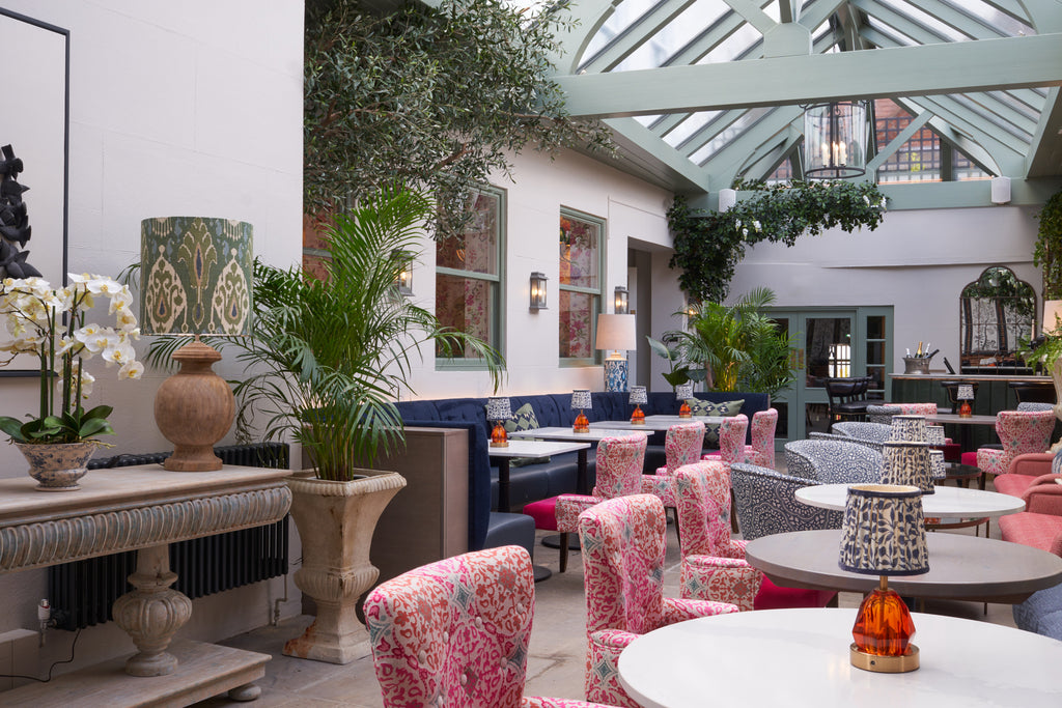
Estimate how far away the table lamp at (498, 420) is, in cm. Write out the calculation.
Edge pixels: (499, 396), (499, 447)
Physical span ≈ 30.1 cm
Span in pixels = 447 - 396 = 51 px
Focal length ≈ 930 px
Depth = focal length * physical span / span in pixels = 930 * 30.1 / 51 = 548.9 cm
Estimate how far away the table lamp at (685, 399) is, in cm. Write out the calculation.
Edge pixels: (683, 383), (683, 418)
Physical span ≈ 34.9 cm
Span in pixels = 418 - 383 = 35 px
Depth = focal length * physical span / span in pixels = 930 * 34.9 / 35 = 927.3 cm
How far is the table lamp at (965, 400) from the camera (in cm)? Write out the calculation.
Edge pixels: (965, 383), (966, 417)
Physical span ≈ 32.4 cm
Span in pixels = sqrt((966 - 965)^2 + (417 - 383)^2) = 34 px
Depth = focal length * physical span / span in pixels = 930 * 32.4 / 34 = 886.2 cm
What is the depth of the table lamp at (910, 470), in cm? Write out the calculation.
Edge pixels: (881, 468), (931, 468)
Physical span ≈ 15.5 cm
Span in pixels = 931 - 881 = 50 px
Depth = focal length * physical span / span in pixels = 930 * 15.5 / 50 = 288.3 cm
